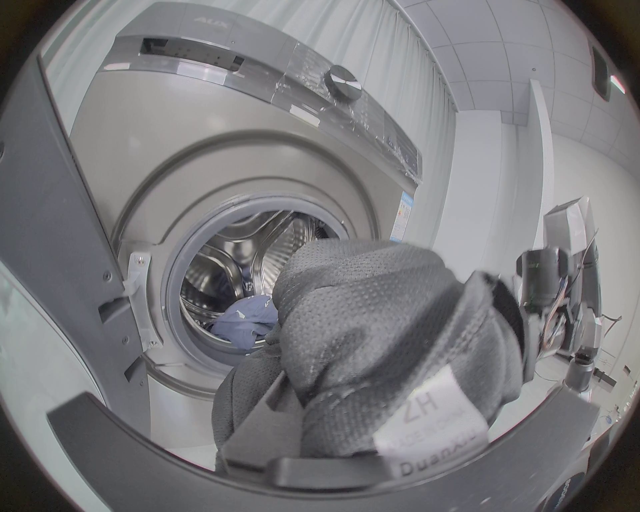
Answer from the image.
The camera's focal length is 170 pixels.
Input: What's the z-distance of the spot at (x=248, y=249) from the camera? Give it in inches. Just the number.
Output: 18.8
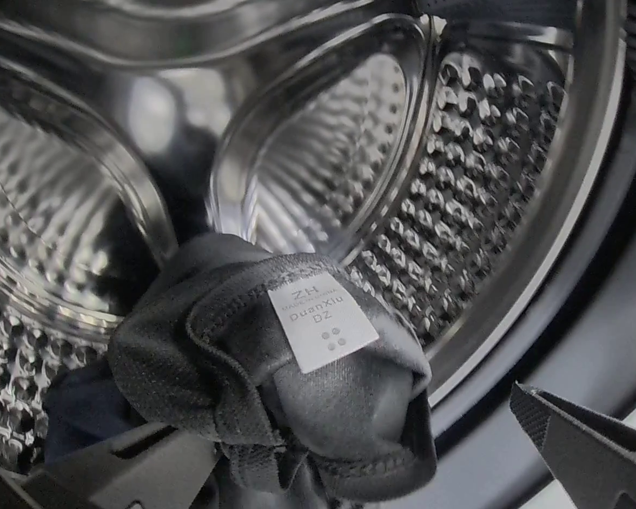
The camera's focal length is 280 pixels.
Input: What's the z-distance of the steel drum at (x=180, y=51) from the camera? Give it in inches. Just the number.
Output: 6.4
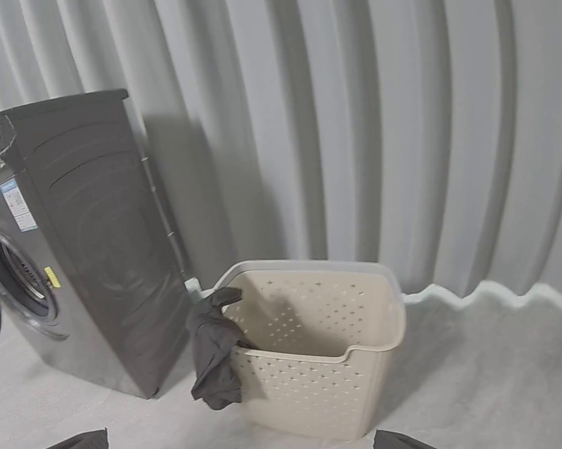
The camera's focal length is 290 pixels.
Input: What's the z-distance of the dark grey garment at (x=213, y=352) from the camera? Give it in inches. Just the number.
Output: 17.6
